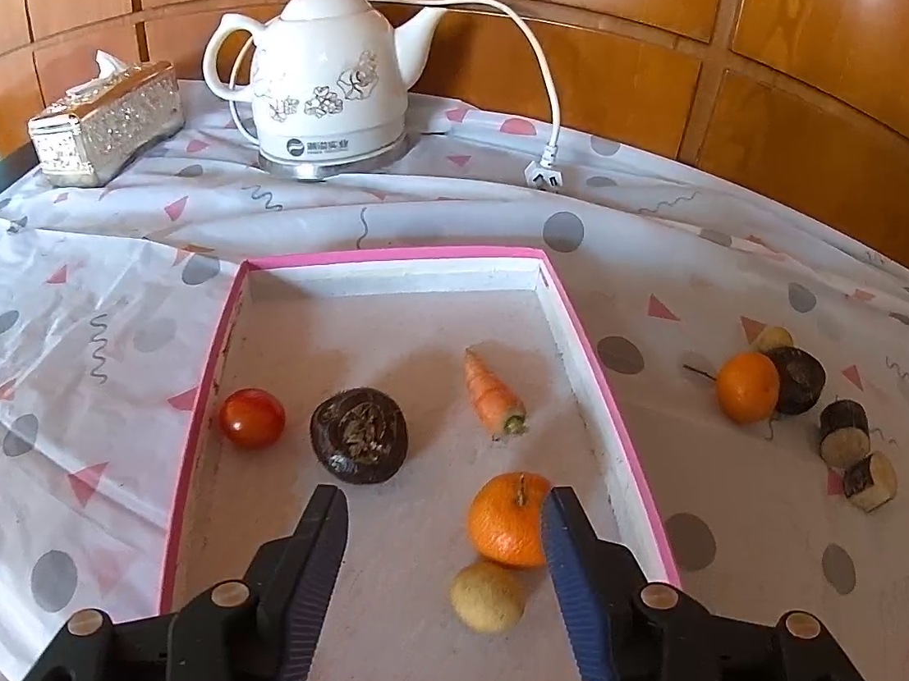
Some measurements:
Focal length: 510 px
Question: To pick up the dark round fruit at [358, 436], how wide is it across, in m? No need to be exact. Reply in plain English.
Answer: The breadth of the dark round fruit at [358, 436] is about 0.04 meters.

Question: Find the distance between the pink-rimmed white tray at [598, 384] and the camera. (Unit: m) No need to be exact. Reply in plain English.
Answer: Seen from the camera, the pink-rimmed white tray at [598, 384] lies at a depth of 0.23 meters.

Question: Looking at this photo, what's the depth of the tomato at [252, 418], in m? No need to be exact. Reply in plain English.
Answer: The z-distance from the camera to the tomato at [252, 418] is 0.22 meters.

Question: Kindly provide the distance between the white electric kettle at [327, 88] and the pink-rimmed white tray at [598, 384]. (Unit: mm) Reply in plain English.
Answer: The distance of the white electric kettle at [327, 88] from the pink-rimmed white tray at [598, 384] is about 326 millimeters.

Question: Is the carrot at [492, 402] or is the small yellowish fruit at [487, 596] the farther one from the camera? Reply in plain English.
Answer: Between the carrot at [492, 402] and the small yellowish fruit at [487, 596], the object deeper in the scene is the carrot.

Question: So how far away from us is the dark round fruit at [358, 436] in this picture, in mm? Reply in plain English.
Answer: The dark round fruit at [358, 436] appears at a camera distance of 209 millimeters.

